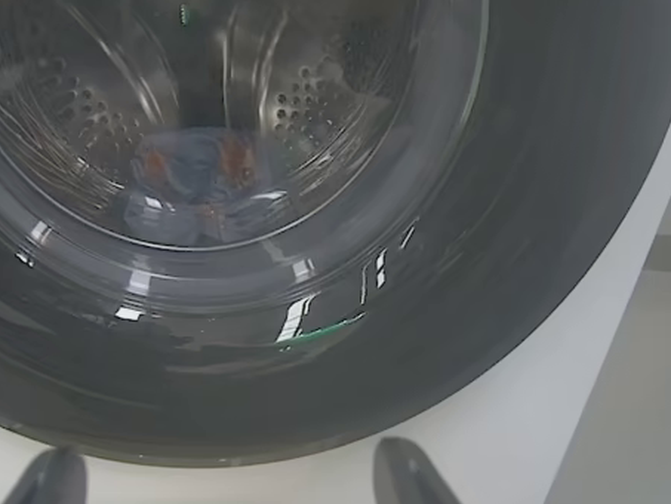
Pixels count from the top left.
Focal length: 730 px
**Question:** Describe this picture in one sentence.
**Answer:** A close-up of the front of a white machine with a dark round glass door, through which a metal drum and some bluish fabric with orange patches can be seen, with two gripper fingertips at the bottom edge.

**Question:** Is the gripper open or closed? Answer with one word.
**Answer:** Open

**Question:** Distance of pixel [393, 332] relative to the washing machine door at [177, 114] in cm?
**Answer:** Straight line: 18cm.

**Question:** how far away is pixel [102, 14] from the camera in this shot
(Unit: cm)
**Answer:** 39cm from the camera.

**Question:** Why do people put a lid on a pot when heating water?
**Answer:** A lid keeps the heat in, so the water boils sooner.

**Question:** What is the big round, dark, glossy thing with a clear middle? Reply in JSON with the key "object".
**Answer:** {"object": "washing machine door"}

